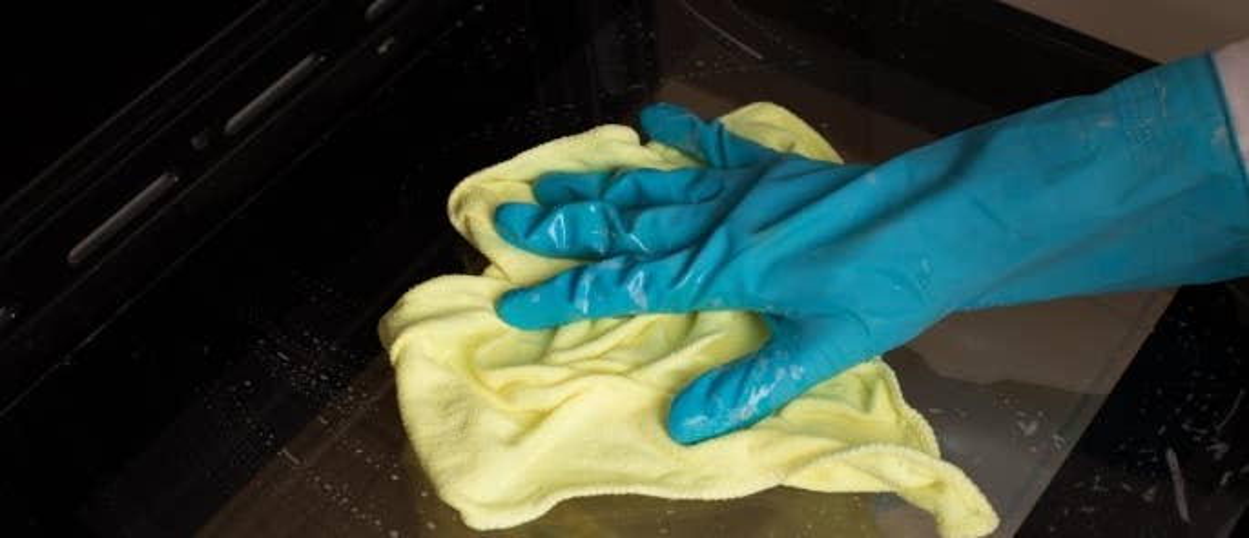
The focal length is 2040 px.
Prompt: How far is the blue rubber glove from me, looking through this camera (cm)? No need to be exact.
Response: Approximately 78 centimeters.

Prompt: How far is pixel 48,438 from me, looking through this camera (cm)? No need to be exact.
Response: Approximately 85 centimeters.

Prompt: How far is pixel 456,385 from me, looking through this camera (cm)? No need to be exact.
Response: Approximately 81 centimeters.

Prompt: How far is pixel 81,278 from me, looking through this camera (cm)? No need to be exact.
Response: Approximately 84 centimeters.

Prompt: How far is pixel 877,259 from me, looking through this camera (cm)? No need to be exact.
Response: Approximately 78 centimeters.

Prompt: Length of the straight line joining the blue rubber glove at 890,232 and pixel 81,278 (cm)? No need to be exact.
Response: I get 33 centimeters.

